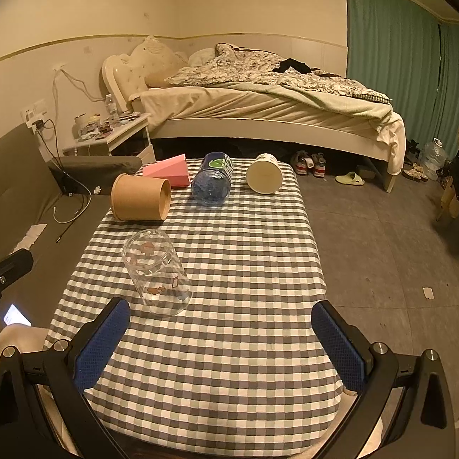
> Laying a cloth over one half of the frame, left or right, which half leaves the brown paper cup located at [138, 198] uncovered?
Right.
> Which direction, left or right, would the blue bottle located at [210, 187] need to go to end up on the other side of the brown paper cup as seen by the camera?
Left.
